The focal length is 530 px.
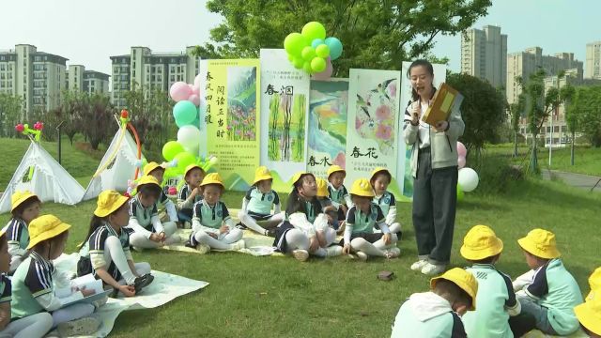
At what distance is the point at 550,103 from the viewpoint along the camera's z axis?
2311 centimetres

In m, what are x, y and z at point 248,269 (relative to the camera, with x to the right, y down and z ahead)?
(-0.50, 0.97, 5.15)

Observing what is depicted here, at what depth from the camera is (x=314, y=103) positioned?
10109 mm

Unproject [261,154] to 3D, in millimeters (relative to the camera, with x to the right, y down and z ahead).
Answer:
(-746, -279, 10234)

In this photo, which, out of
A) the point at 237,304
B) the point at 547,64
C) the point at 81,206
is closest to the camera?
the point at 237,304

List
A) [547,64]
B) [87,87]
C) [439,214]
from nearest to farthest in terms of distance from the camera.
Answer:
1. [439,214]
2. [547,64]
3. [87,87]

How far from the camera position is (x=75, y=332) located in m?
3.45

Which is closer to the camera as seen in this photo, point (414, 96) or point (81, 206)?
point (414, 96)

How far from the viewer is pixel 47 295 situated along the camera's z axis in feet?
10.9

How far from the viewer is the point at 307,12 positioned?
14023 mm

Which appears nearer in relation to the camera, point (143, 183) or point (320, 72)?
point (143, 183)

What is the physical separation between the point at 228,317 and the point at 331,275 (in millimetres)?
1430

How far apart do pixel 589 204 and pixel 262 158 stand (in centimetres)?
706

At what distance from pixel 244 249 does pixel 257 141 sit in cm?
447

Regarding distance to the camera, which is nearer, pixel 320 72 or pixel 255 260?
pixel 255 260

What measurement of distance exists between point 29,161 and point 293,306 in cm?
718

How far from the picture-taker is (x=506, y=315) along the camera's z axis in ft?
10.1

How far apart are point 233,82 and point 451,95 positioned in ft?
20.1

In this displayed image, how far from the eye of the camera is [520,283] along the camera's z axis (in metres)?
3.80

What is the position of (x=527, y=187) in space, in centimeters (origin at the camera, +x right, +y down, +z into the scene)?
(517, 42, 1218)

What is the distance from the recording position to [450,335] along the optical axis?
2.34m

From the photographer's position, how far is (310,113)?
33.2ft

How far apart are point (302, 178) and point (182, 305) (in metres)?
2.57
